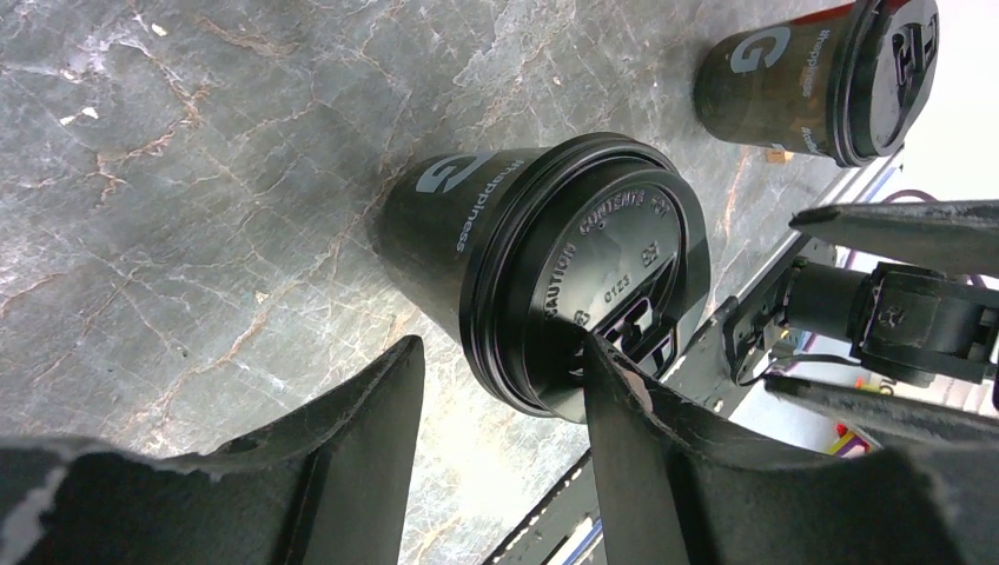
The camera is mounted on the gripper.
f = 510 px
I need to move sideways to line up with the lid seen at [897, 58], and the move is 20.2 centimeters right.
The left/right gap between the gripper fingers and the black cup seen at [813, 85] measures 15.7 centimeters right.
Moving straight along its axis, the tool tip reaches the level of the lid seen at [897, 58] after 17.0 centimeters.
